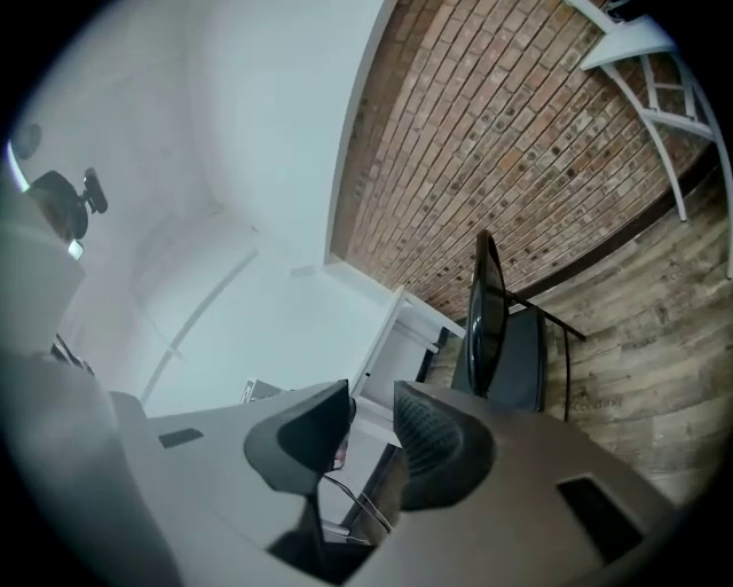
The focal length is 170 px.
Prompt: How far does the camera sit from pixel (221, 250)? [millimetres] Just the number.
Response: 1378

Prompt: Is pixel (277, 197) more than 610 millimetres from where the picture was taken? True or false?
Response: True.

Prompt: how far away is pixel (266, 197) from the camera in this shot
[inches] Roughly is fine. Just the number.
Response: 44

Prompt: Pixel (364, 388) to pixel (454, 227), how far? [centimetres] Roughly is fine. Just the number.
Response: 132

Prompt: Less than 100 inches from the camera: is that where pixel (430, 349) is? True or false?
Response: True.

